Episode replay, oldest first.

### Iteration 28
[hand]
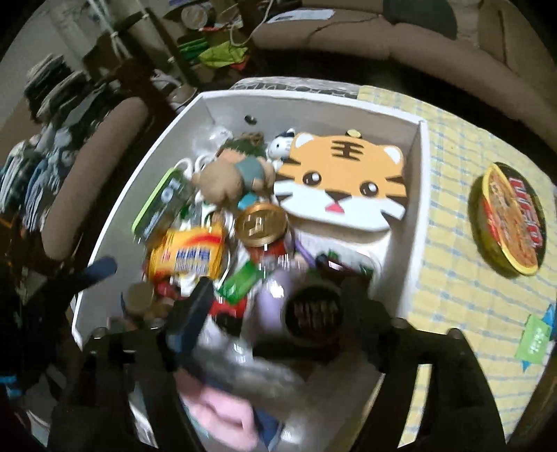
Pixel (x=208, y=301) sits 0.099 m from the camera.

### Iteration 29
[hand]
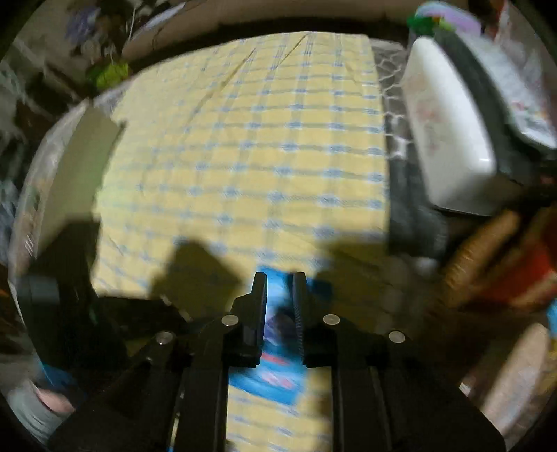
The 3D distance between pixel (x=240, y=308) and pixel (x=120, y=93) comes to 0.474 m.
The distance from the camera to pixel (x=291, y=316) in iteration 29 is 0.144 m.
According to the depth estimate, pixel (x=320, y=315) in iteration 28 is 0.165 m from the camera.
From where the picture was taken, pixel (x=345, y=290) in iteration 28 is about 0.101 m away.
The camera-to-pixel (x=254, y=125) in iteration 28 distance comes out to 0.280 m.
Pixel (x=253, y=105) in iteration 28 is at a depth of 0.251 m.
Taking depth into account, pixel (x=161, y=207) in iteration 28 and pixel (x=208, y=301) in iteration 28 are 0.184 m apart.
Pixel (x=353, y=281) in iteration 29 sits 0.146 m from the camera.
